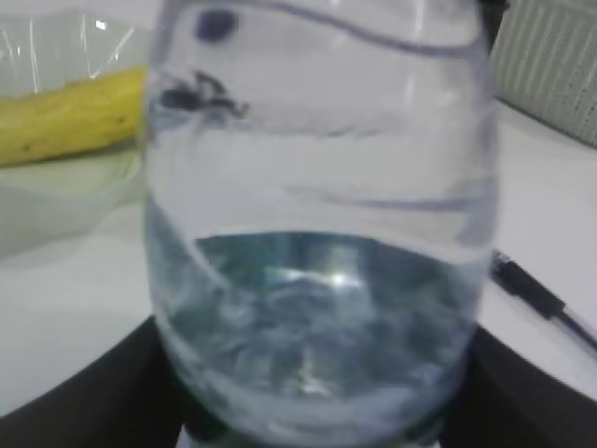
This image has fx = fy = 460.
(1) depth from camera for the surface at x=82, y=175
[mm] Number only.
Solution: 265
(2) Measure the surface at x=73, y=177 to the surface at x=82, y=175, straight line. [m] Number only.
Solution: 0.005
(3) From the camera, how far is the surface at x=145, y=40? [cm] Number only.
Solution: 34.1
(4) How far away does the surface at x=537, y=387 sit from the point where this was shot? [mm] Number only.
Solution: 78
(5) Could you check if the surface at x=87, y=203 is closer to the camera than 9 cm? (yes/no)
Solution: No.
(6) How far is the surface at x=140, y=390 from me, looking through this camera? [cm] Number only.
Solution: 8.3
